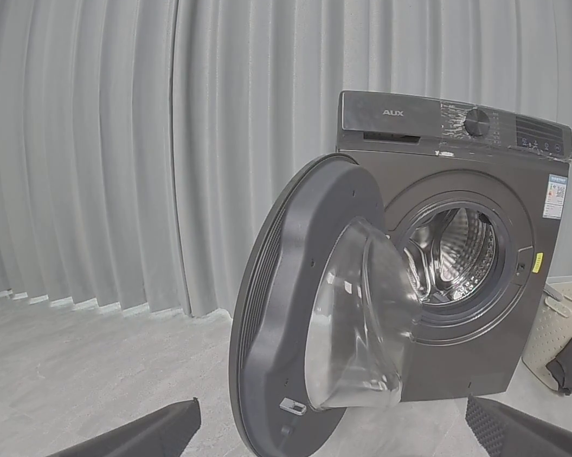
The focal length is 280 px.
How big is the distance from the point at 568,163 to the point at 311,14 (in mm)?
1018

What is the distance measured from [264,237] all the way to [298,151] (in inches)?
36.36

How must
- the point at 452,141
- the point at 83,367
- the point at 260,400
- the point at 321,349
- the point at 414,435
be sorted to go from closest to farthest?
the point at 260,400
the point at 321,349
the point at 452,141
the point at 414,435
the point at 83,367

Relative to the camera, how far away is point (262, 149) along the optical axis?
111.2 centimetres

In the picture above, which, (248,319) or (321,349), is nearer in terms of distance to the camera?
(248,319)

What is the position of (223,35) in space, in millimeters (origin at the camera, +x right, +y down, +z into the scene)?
(-262, -763, 1010)

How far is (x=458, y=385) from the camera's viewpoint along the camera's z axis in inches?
25.96

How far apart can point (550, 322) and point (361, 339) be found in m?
0.902

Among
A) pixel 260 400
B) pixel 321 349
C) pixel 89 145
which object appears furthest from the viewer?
pixel 89 145

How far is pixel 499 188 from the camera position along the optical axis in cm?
53.7

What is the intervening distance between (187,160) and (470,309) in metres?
1.133

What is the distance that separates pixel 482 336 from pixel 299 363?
640mm

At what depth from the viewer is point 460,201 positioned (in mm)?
561

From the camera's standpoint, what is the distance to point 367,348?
28.8cm

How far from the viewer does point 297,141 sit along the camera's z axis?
110.9cm

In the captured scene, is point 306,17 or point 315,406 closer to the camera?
point 315,406

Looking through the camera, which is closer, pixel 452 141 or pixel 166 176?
pixel 452 141

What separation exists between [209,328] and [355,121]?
1045 millimetres

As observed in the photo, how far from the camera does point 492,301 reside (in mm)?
595

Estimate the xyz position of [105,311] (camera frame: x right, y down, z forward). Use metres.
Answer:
(-0.966, 0.410, 1.342)

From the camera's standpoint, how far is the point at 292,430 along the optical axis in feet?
0.858

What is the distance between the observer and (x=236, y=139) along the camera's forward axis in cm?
113.5

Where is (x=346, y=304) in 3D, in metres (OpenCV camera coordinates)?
(0.065, 0.083, 0.297)
